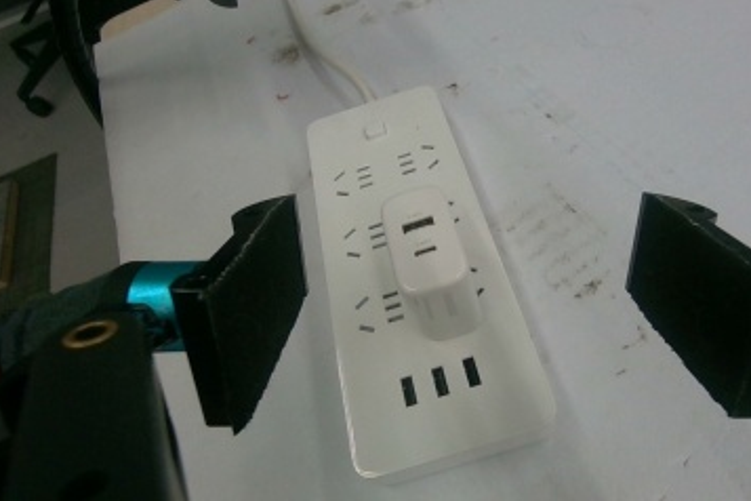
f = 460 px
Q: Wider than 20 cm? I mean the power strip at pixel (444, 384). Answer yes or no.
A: no
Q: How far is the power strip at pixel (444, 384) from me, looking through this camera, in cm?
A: 19.2 cm
